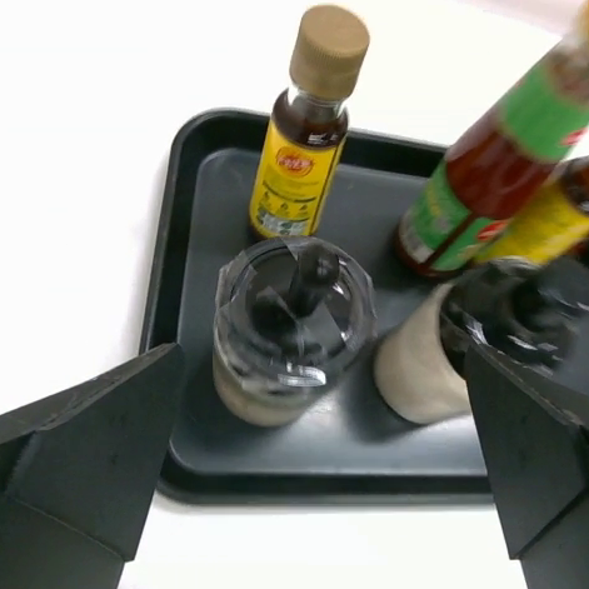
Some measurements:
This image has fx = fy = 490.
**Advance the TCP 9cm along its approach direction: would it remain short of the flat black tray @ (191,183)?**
yep

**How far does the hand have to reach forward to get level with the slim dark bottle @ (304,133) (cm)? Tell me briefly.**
11.7cm more.

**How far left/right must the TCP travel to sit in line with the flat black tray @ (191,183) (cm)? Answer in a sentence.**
That's 8.9cm left.

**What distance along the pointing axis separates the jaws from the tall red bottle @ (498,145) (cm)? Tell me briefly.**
12.0cm from the fingertips.

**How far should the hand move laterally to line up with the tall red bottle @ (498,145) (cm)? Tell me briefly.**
From here, 8.0cm right.

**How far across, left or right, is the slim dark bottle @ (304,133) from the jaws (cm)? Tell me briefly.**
Roughly 1.1cm left for the slim dark bottle @ (304,133).

